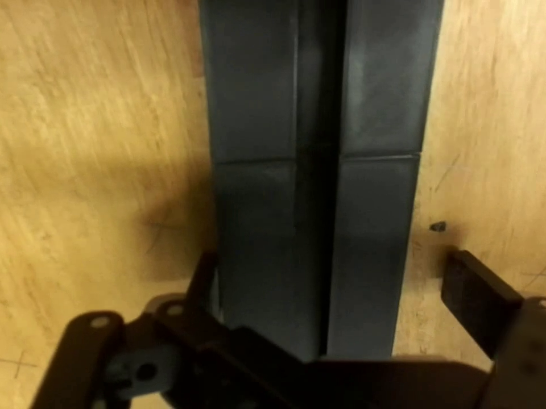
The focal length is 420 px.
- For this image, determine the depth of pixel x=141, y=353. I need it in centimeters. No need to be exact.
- 11 centimeters
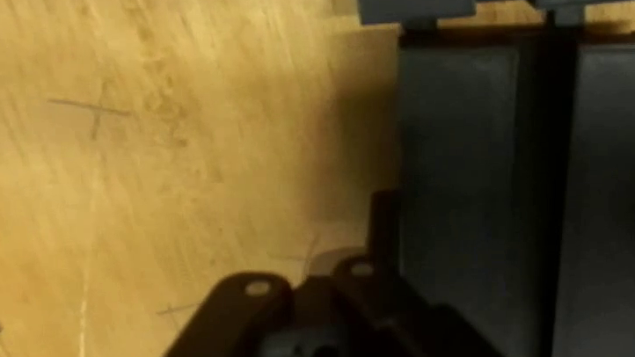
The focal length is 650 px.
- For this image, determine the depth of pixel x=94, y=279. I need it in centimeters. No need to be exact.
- 19 centimeters
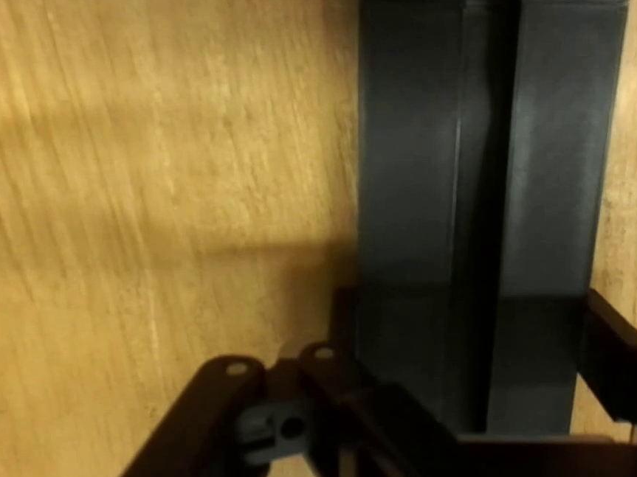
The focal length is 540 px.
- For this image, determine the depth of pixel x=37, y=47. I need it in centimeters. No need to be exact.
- 15 centimeters
